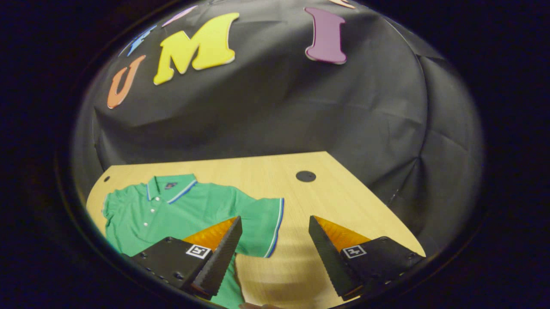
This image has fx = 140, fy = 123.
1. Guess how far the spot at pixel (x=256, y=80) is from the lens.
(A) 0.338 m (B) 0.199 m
(A) 0.338 m
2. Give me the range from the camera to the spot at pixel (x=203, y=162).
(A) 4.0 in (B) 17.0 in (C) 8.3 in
(B) 17.0 in
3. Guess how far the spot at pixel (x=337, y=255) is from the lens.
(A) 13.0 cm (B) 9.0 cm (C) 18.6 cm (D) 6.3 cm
(D) 6.3 cm
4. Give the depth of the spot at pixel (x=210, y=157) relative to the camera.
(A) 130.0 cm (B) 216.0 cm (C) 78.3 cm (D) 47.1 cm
(D) 47.1 cm
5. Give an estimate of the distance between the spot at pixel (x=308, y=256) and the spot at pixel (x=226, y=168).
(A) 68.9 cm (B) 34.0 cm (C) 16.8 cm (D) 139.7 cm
(B) 34.0 cm
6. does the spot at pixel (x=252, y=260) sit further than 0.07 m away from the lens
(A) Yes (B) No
(A) Yes
